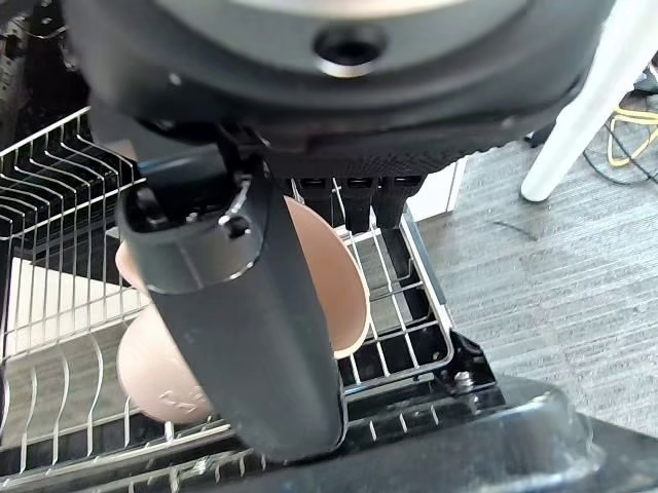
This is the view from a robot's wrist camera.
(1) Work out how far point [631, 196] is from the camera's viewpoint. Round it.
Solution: 0.63 m
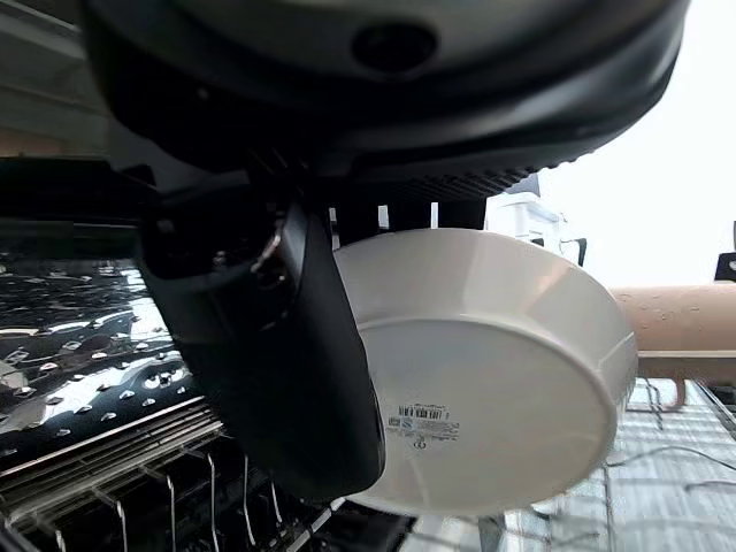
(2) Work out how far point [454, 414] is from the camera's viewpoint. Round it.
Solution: 0.11 m
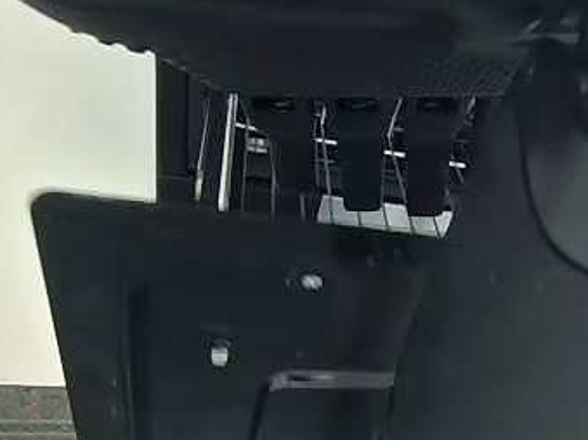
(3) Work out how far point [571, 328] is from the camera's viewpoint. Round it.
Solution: 0.06 m
